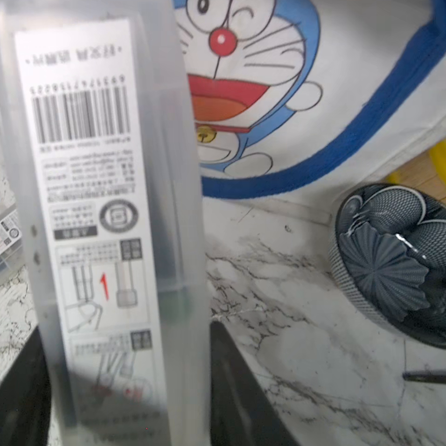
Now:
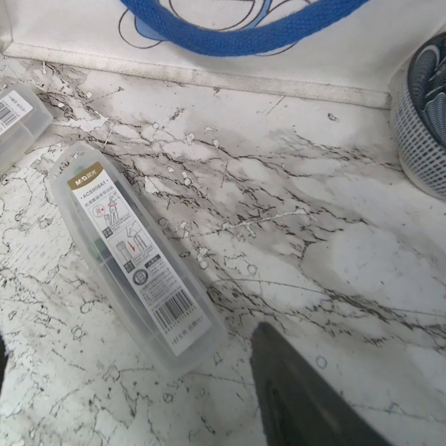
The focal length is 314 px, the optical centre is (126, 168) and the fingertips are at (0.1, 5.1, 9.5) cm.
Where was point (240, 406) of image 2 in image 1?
out of view
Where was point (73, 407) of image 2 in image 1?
out of view
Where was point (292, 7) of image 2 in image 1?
[258, 159]
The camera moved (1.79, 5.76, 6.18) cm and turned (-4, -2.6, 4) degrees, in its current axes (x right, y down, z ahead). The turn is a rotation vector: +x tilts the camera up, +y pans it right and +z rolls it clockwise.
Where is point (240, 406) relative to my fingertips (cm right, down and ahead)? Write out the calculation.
In image 1: out of view, so can't triangulate
Estimated depth ≈ 16.3 cm
Right of the camera ≈ 6.0 cm
Down from the camera ≈ 11.6 cm
Offset = (right, down, depth) - fingertips = (6.0, 11.6, 16.3) - (0.1, 5.1, 9.5) = (5.9, 6.5, 6.8) cm
Is that point where the fingertips would close? no
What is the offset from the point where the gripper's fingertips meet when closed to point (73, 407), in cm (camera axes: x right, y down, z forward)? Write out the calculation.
In image 1: out of view, so can't triangulate
Estimated depth ≈ 16.5 cm
Right of the camera ≈ -2.8 cm
Down from the camera ≈ 11.7 cm
Offset = (right, down, depth) - fingertips = (-2.8, 11.7, 16.5) - (0.1, 5.1, 9.5) = (-2.9, 6.6, 7.0) cm
Is that point where the fingertips would close? no
